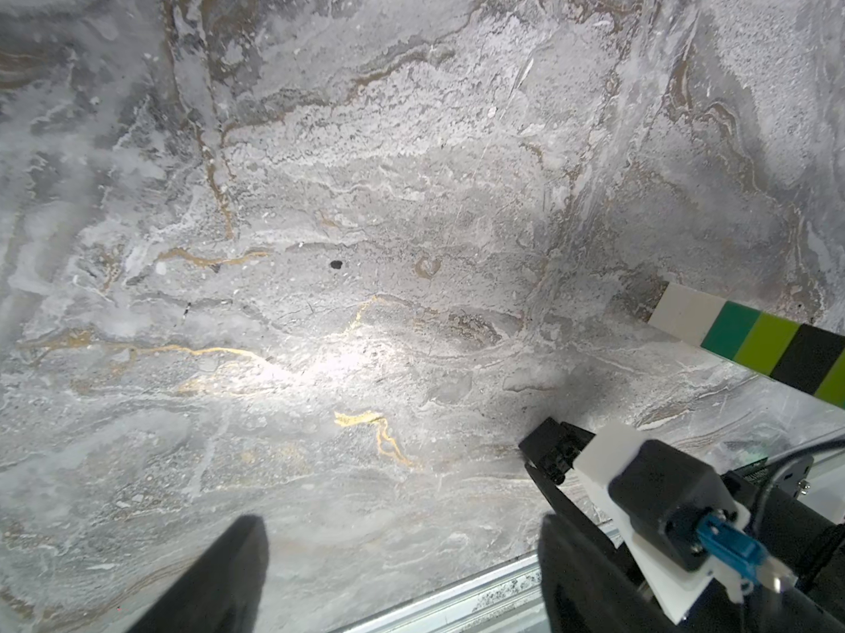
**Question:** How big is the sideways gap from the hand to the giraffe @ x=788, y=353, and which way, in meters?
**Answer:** For the giraffe @ x=788, y=353: 0.210 m right.

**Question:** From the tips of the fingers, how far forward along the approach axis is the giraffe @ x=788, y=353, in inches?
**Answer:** About 4.6 in along the axis.

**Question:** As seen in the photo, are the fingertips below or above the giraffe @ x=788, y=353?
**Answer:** In the photo, the fingertips are below the giraffe @ x=788, y=353.

